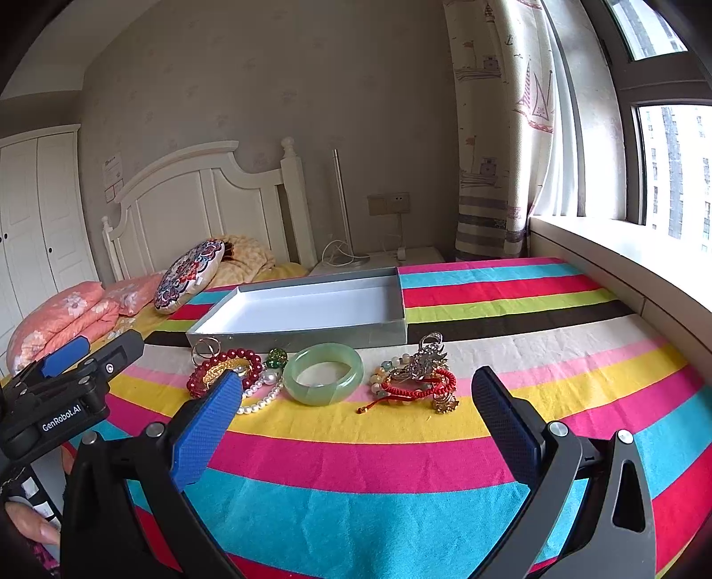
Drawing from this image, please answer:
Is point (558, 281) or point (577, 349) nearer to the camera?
point (577, 349)

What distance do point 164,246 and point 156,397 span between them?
1394 mm

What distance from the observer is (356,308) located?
394mm

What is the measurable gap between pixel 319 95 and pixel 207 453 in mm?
1264

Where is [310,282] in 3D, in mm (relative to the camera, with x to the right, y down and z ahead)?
(-81, -21, 460)

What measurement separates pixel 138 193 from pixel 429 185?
159.9 cm

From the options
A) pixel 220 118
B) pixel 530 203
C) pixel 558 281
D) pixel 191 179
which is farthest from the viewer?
pixel 191 179

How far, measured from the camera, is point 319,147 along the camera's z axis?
1.038 m

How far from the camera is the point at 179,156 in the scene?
1.046m

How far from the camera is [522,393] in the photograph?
0.199 meters

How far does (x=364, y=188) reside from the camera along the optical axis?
109.3cm

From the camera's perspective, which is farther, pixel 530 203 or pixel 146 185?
pixel 146 185

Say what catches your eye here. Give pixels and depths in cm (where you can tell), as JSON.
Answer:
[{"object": "striped bedspread", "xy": [400, 499], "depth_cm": 13.9}, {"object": "silver ornament", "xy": [425, 356], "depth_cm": 23.6}, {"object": "pale green jade bangle", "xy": [324, 373]}]

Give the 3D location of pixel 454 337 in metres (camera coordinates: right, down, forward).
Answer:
(0.109, 0.048, 0.296)

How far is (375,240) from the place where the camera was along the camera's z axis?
117.8 centimetres

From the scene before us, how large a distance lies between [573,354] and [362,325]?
0.237 meters

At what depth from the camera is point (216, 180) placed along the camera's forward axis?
110.0cm

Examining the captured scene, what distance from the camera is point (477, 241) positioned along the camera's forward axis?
0.801 meters
